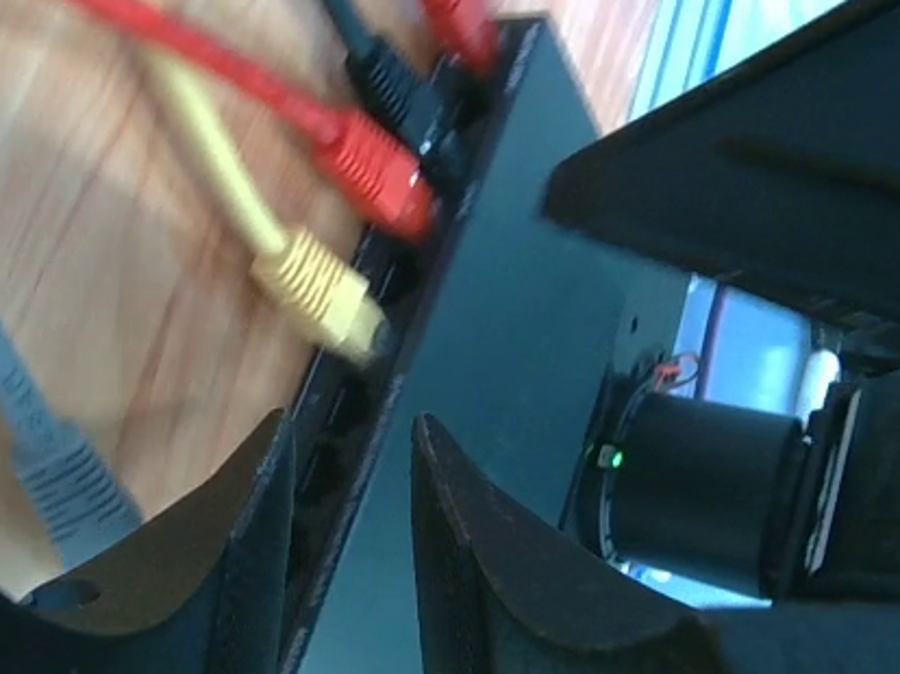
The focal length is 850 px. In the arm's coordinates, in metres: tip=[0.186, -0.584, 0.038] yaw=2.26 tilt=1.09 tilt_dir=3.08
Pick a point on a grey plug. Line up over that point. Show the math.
Grey plug: pixel (59, 475)
Where the gripper would land: (239, 407)
Offset right in the picture ≈ -0.046 m
Offset up in the picture ≈ 0.002 m
Picture right, in the arm's axes = (cos(yaw), sin(yaw)) = (cos(2.26), sin(2.26)) = (-0.636, 0.772)
Picture up, in the arm's axes = (-sin(yaw), cos(yaw)) = (-0.772, -0.636)
Move = offset right · picture right + offset up · picture up = -0.046 · (-0.636, 0.772) + 0.002 · (-0.772, -0.636) = (0.028, -0.037) m
Goal = tip + move = (0.186, -0.584) + (0.028, -0.037) = (0.214, -0.621) m
Length of the move = √(0.028² + (-0.037)²) = 0.046 m
Already lined up (within 0.02 m)? 0.046 ≥ 0.02, so no
